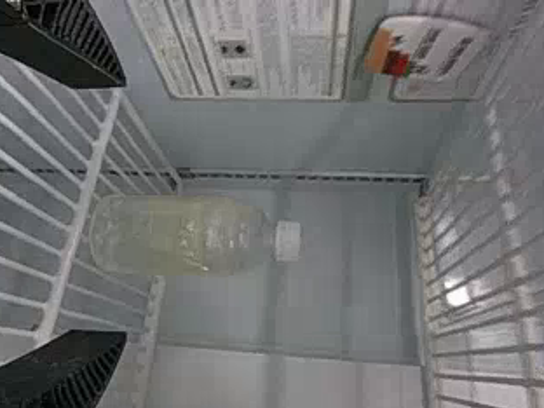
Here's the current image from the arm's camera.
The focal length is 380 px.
Q1. Can I get the width of the bottle?
A1. 2.2 inches.

Q2. Where along the depth axis is the bottle, counting from the camera?
A2. 10.4 inches.

Q3. From the image, estimate how long the bottle really is.
A3. 6.0 inches.

